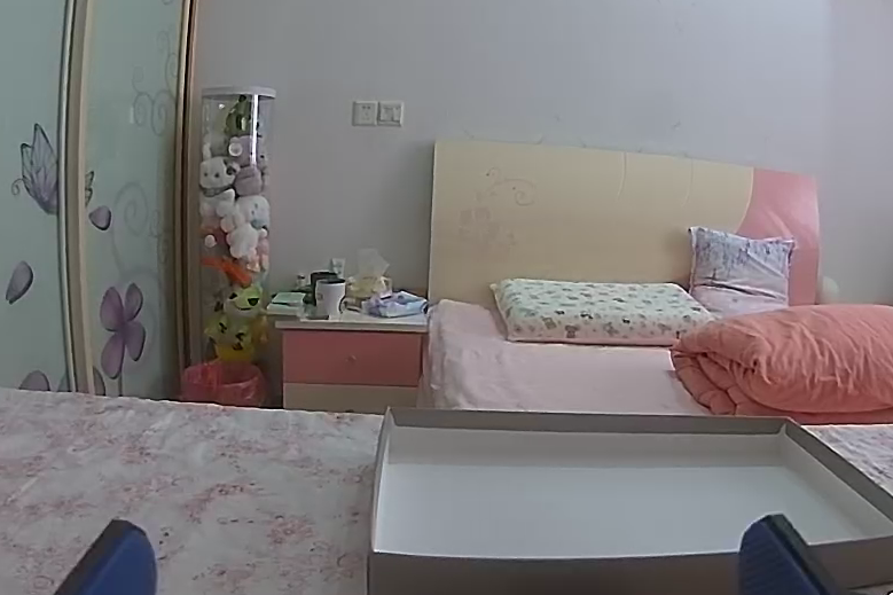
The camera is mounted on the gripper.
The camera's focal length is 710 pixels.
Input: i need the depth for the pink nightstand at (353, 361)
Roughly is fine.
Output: The camera is 217 centimeters from the pink nightstand at (353, 361).
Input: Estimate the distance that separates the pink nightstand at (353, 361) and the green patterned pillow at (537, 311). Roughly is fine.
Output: I get 58 centimeters.
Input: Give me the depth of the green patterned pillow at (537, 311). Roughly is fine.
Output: I'd say 205 centimeters.
